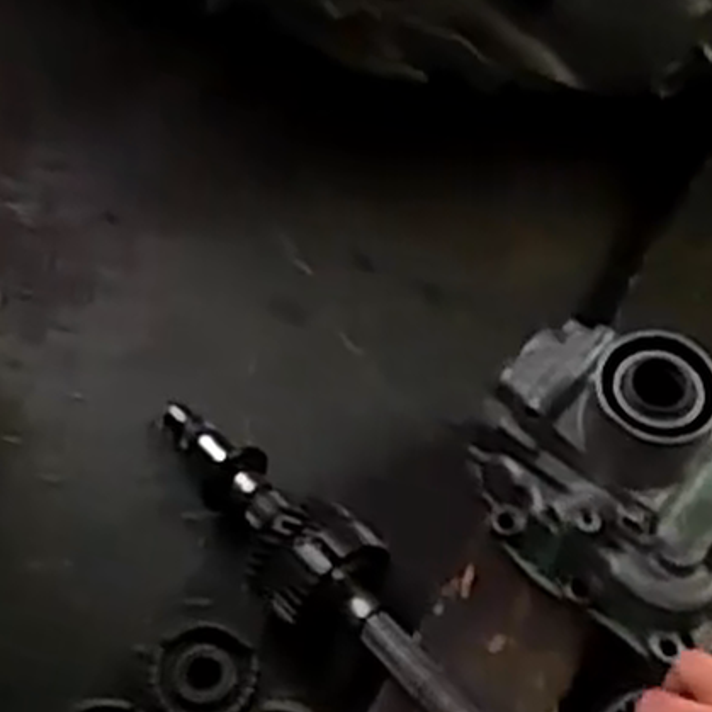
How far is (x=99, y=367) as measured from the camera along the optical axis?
855 mm

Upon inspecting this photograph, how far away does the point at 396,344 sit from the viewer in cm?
87.1

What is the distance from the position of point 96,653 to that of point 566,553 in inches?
10.72

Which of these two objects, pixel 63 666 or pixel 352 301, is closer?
pixel 63 666

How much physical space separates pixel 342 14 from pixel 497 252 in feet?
0.645

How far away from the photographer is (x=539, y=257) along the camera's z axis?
36.87 inches

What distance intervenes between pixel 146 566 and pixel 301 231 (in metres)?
0.258

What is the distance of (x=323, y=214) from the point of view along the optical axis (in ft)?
3.045

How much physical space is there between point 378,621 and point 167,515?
0.150 metres

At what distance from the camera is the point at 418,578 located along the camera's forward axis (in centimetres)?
77.2

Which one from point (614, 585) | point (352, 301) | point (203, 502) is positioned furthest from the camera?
point (352, 301)

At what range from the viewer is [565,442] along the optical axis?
70.0cm

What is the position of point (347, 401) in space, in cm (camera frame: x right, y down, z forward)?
(-0.5, 2.9, 84.4)

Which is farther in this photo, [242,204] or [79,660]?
[242,204]

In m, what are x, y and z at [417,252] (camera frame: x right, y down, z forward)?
(0.042, -0.072, 0.919)

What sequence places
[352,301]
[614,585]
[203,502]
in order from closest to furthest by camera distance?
[614,585] → [203,502] → [352,301]

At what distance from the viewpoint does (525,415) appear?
700 mm

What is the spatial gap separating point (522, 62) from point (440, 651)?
1.404ft

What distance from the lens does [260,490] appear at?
2.564ft

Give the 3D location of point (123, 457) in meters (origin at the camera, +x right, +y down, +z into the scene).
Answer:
(-0.140, 0.061, 0.817)

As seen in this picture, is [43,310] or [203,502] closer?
[203,502]

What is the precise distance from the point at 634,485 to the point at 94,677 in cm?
32.1

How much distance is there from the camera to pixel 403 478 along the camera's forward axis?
81.3cm
